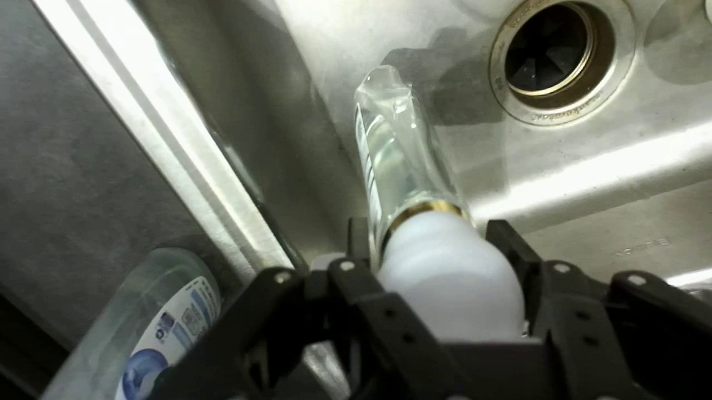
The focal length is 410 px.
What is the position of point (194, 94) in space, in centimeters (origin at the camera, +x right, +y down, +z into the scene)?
(-9.3, -6.1, 23.3)

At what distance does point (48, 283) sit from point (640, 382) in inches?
14.27

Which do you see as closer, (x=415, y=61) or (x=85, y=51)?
(x=85, y=51)

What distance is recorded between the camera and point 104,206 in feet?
0.886

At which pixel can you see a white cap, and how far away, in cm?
(450, 277), 12.3 cm

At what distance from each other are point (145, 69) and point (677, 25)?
0.380m

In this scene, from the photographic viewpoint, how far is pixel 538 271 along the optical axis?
0.128 m

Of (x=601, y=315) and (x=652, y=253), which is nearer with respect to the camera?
(x=601, y=315)

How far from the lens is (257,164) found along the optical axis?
27.7 cm

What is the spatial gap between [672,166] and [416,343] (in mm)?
380

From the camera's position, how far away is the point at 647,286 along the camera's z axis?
112 millimetres

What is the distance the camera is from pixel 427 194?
163 millimetres

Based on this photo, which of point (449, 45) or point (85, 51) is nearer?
point (85, 51)

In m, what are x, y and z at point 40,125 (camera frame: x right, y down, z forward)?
(-0.187, -0.044, 0.241)

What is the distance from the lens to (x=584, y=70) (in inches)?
13.96

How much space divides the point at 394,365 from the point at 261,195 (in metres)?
0.207

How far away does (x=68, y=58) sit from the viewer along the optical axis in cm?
22.1

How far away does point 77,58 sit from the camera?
0.216 metres
